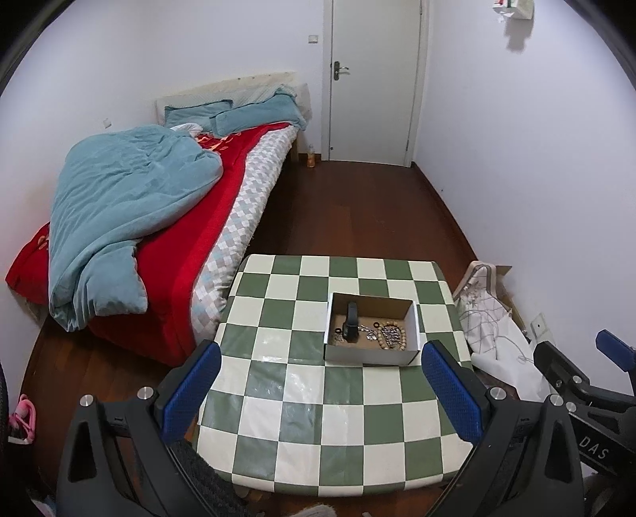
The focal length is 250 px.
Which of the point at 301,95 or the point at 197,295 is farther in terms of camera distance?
the point at 301,95

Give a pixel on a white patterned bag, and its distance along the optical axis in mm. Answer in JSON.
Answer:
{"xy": [493, 322], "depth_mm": 784}

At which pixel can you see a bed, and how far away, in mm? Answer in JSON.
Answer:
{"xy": [167, 223], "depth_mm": 668}

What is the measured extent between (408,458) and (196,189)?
38.74 inches

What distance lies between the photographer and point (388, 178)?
2.092 meters

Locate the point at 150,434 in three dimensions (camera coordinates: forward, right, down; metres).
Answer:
(0.047, -0.050, 0.049)

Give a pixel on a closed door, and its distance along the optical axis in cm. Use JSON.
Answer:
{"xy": [376, 80], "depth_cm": 166.7}

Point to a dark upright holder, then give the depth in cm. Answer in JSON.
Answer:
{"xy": [351, 323], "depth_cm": 47.7}

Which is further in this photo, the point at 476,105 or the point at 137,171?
the point at 476,105

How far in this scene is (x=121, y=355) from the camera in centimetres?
82.4

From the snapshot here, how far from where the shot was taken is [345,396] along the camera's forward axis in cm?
41.3

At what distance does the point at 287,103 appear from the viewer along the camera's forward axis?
1.691 metres

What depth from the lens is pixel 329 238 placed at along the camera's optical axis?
4.729 feet

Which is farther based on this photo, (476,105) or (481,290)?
(476,105)

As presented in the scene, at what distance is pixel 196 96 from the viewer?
5.501 ft

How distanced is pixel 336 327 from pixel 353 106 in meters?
2.147

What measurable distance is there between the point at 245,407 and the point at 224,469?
0.442 feet

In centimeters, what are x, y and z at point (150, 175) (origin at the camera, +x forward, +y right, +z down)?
(71.8, -64.7, -36.2)

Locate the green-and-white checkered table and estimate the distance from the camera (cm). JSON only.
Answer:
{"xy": [302, 402], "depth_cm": 40.5}

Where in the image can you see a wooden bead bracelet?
(394, 336)

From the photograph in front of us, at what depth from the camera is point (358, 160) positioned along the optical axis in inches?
90.40

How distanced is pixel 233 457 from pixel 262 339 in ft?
0.845

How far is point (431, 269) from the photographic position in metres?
0.650
